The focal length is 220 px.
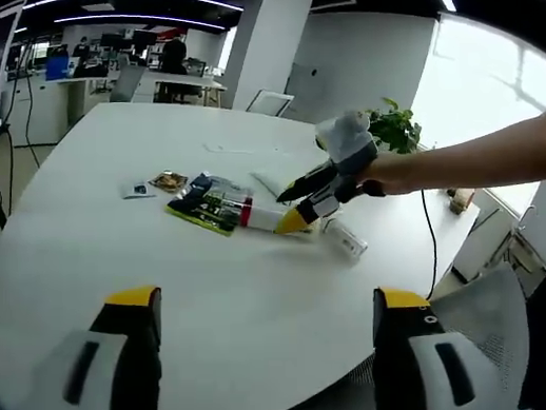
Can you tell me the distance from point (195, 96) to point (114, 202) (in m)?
3.48

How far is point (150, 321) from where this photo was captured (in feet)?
0.23

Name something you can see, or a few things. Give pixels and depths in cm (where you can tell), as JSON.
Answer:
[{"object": "mesh chair", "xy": [496, 287]}, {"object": "bottle", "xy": [258, 215], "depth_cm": 34.8}, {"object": "plant", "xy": [392, 129], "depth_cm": 91.6}, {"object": "tube", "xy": [345, 239], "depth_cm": 38.1}]

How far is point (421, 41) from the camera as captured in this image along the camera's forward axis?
5.554 ft

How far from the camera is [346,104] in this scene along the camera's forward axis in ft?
9.18

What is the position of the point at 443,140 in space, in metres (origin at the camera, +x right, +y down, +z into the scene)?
(1.903, -0.675, 1.861)

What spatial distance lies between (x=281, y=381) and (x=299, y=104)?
12.572 ft

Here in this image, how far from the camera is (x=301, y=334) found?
225 millimetres

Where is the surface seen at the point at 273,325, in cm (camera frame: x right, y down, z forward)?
(0.1, 13.8, 22.8)

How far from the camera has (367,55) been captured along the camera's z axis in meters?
2.35

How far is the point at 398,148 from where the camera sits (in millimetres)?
927

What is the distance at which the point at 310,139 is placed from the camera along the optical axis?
3.330 feet

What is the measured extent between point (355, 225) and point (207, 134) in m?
0.54

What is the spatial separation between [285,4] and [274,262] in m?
3.25

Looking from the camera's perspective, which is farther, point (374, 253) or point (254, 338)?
point (374, 253)

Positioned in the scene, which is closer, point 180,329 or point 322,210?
point 180,329

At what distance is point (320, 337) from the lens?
22.6 centimetres

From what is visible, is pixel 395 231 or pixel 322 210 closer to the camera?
pixel 322 210
